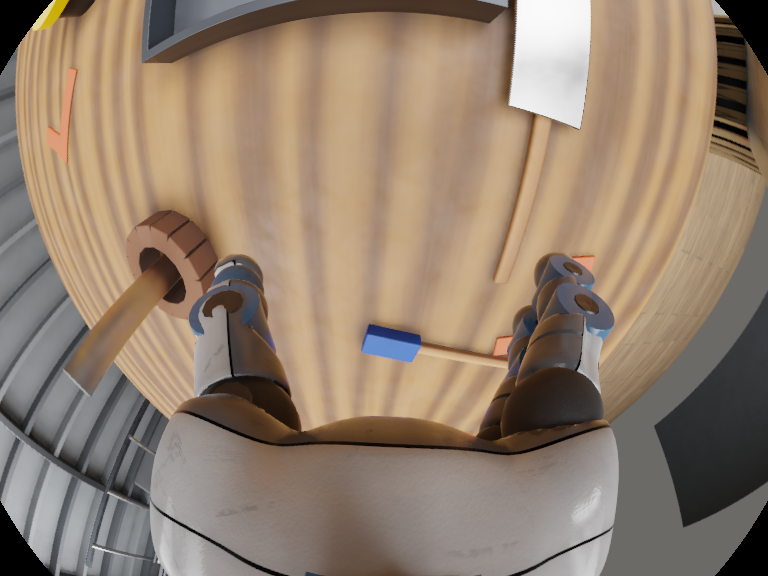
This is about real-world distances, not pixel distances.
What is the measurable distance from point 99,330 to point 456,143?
11.76 inches

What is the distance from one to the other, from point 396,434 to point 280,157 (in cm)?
19.1

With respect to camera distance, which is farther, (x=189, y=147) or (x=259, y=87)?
(x=189, y=147)

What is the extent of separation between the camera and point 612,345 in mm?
270

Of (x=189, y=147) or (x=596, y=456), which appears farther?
(x=189, y=147)

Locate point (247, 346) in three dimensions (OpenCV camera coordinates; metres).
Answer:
(-0.037, 0.016, 0.064)

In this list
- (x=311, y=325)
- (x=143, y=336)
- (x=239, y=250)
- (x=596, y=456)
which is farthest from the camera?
(x=143, y=336)

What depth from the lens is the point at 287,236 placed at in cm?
20.5

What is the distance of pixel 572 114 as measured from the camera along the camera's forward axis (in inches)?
4.71

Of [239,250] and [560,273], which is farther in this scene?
[239,250]

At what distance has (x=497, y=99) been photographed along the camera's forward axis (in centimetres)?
13.2

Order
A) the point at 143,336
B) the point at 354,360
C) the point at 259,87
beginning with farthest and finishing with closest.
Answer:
the point at 143,336 → the point at 354,360 → the point at 259,87

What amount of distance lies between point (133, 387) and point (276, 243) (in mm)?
2880

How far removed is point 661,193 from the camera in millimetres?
143

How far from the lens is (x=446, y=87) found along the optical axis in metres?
0.132

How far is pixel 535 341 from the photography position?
6.4 centimetres

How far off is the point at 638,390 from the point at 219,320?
402.4 cm

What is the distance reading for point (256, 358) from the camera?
63 millimetres

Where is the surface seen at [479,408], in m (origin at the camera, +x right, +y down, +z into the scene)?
(0.148, 0.186, 0.362)

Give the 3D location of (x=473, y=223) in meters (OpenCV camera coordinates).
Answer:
(0.068, -0.049, 0.190)

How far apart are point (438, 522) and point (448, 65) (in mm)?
199

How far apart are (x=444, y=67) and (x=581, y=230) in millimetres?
171

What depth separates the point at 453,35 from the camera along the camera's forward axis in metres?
0.108
